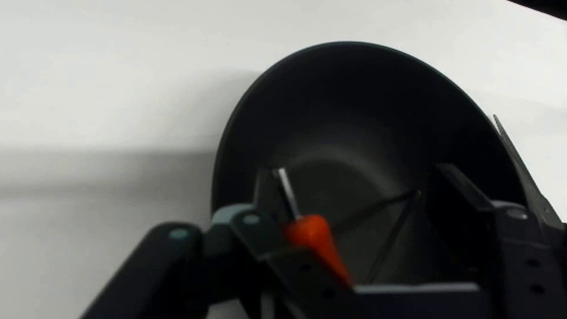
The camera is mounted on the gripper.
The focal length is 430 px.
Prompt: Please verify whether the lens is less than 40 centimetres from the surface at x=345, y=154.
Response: yes

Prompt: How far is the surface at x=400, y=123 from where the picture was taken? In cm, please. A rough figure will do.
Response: ~28 centimetres

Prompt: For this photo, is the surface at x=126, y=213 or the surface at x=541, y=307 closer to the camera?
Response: the surface at x=541, y=307

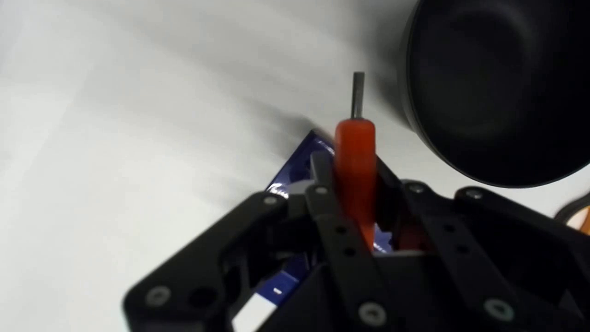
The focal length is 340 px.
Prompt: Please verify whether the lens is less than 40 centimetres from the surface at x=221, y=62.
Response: yes

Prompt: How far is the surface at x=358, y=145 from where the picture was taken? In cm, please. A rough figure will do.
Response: ~14 centimetres

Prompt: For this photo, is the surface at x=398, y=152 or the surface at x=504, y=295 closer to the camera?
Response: the surface at x=504, y=295

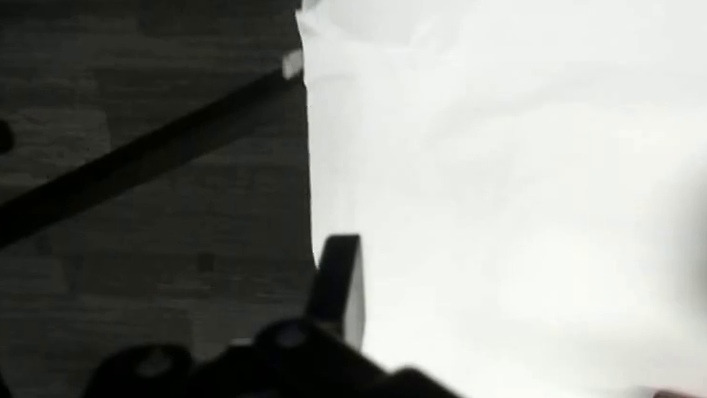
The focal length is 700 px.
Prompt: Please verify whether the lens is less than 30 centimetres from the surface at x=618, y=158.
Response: no

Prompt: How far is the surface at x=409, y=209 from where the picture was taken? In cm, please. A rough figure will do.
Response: ~48 centimetres

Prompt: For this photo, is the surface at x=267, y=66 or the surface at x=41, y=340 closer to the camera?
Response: the surface at x=267, y=66

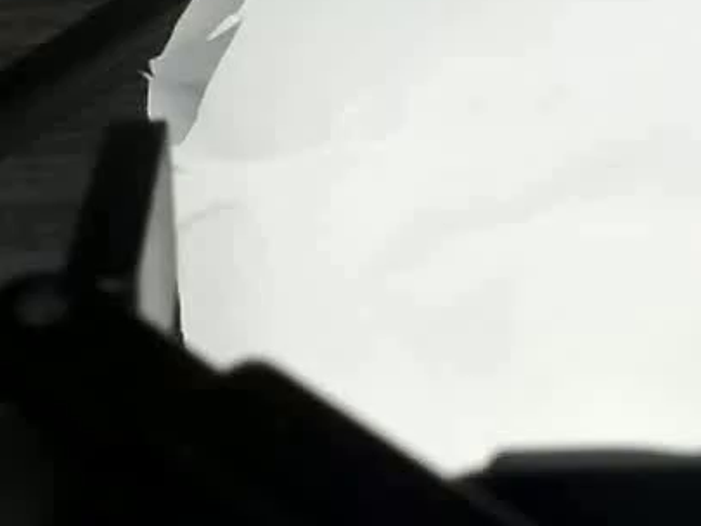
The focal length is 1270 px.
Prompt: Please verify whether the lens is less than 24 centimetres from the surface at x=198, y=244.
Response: no

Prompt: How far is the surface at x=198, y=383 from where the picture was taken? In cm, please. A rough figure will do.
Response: ~10 centimetres

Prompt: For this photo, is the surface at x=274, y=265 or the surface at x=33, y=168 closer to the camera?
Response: the surface at x=274, y=265

